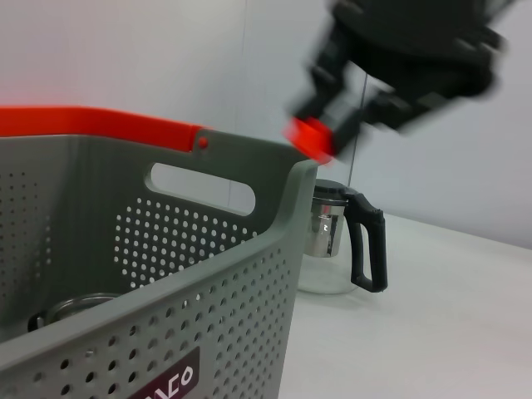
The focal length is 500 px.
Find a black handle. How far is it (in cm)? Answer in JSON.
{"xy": [361, 212], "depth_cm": 55.1}
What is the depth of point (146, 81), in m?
0.516
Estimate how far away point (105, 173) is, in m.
0.454
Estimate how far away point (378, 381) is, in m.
0.436
